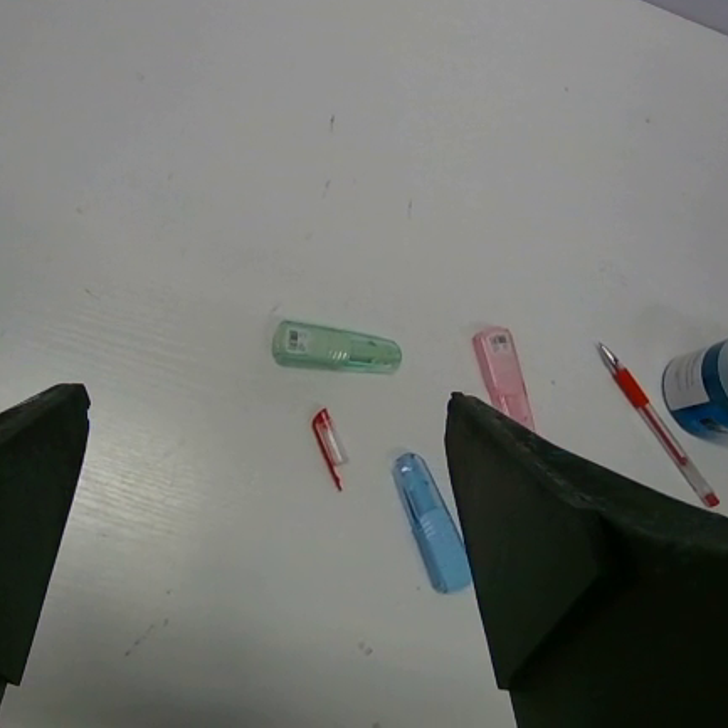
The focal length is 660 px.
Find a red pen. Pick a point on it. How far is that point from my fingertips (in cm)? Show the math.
Where the fingertips would meet: at (262, 404), depth ≈ 14.9 cm
Red pen: at (619, 374), depth ≈ 47.4 cm
Ahead = object depth - fingertip depth = 47.4 - 14.9 = 32.5 cm
Right of the fingertips ≈ 24.5 cm
Down from the fingertips ≈ 1.5 cm
Distance = √(ahead² + right² + down²) = √(32.5² + 24.5² + 1.5²) = 40.7 cm
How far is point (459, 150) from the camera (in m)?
0.51
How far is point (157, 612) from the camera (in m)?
0.36
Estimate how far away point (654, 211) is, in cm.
53.9
